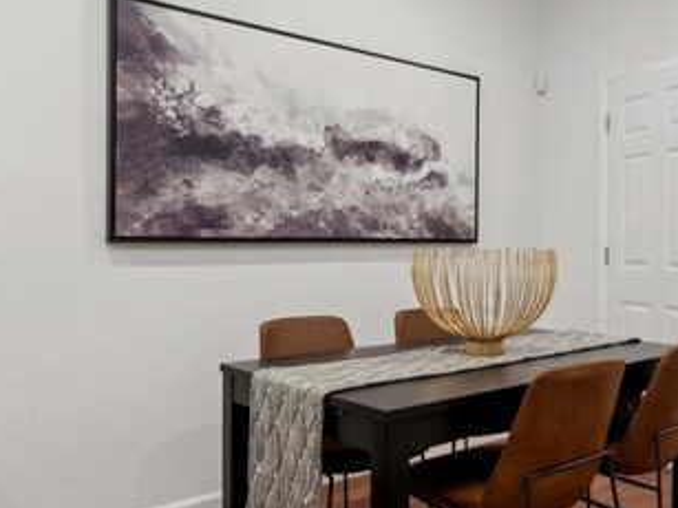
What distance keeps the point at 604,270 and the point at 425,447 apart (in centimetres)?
252

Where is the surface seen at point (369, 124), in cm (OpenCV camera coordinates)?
(17, -63, 354)

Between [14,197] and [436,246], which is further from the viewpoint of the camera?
[436,246]

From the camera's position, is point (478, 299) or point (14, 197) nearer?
point (478, 299)

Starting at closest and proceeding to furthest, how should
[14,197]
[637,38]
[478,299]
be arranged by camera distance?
[478,299]
[14,197]
[637,38]

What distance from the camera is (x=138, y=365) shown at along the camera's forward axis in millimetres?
3015

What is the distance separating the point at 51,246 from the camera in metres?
2.82

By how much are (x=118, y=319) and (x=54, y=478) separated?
597 millimetres

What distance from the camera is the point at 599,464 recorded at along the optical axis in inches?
80.7

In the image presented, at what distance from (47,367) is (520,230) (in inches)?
103

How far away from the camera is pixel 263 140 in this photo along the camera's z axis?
3.21 m

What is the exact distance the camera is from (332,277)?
3506 millimetres

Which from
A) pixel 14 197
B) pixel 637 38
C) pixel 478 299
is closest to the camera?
pixel 478 299

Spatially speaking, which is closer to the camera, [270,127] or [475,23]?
[270,127]

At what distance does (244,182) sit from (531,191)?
77.4 inches

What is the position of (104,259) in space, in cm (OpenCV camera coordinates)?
(-85, 2, 293)

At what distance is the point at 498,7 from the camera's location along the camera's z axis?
4157 mm

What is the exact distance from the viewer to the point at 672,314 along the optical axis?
3.45 metres

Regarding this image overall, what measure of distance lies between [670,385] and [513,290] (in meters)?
0.57

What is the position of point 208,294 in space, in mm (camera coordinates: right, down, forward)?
(-517, 169, 3165)

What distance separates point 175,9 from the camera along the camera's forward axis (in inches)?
119

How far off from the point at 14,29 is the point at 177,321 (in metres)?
1.20

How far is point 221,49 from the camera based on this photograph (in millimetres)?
3112
